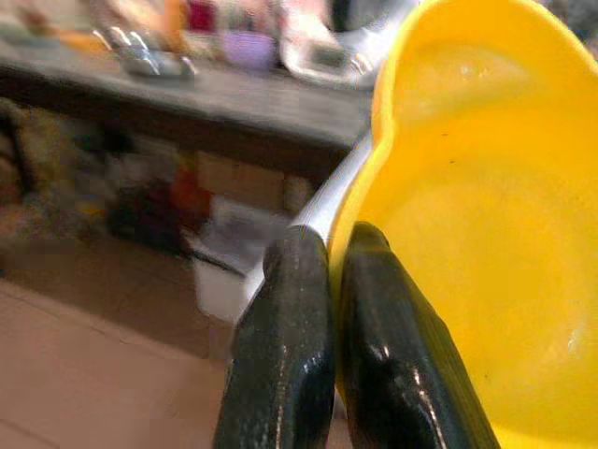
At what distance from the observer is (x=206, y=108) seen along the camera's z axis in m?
0.621

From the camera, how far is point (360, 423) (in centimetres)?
6.5

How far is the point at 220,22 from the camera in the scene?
1.221m

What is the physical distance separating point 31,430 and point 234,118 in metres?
0.840

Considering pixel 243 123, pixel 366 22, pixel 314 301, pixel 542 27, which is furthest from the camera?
pixel 366 22

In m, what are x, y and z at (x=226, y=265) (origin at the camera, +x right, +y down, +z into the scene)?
(-0.196, 0.128, 1.019)

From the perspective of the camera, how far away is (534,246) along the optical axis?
0.149 meters

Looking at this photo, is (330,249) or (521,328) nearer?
(330,249)

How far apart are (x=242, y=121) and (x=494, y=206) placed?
516 millimetres

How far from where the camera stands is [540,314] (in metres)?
0.143

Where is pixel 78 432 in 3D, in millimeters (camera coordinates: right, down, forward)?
(-496, 484, 844)

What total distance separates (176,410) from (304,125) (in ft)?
2.442

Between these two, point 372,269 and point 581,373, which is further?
point 581,373

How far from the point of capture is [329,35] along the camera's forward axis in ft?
3.021

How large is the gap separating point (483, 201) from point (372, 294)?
0.102 meters

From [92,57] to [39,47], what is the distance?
0.113 meters

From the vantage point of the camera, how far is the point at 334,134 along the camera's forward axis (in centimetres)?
57.7

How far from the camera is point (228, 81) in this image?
32.02 inches

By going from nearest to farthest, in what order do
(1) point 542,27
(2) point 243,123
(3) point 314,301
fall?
(3) point 314,301 → (1) point 542,27 → (2) point 243,123

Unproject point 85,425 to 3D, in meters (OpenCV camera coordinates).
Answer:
(-0.488, 0.474, 0.855)

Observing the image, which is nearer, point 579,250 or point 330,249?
point 330,249

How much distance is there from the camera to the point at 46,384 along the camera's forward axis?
915mm

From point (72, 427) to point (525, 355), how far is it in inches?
40.34
